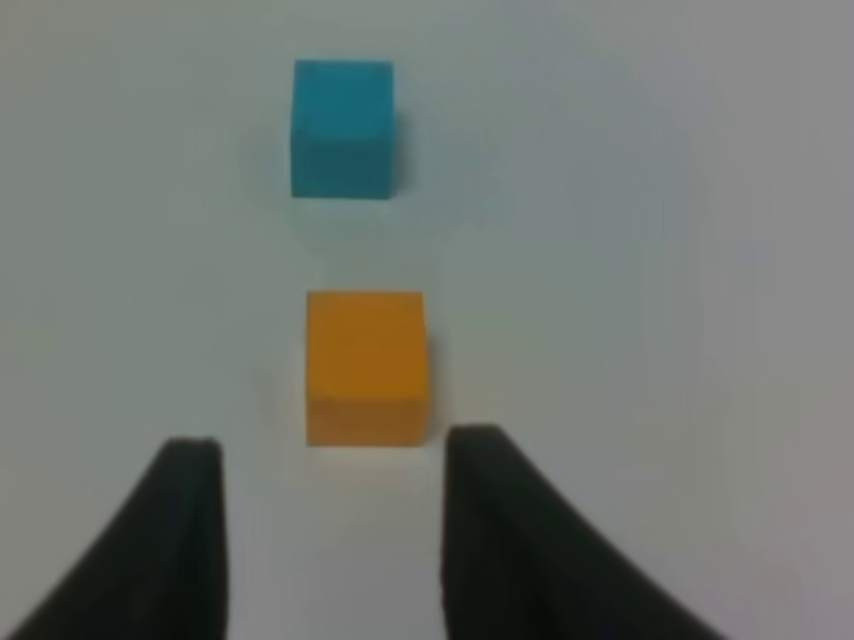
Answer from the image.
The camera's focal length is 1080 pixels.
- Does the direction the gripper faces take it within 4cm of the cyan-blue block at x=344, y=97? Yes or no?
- no
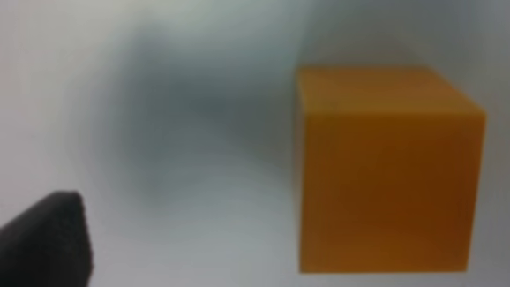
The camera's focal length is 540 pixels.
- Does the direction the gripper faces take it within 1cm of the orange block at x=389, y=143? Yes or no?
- no
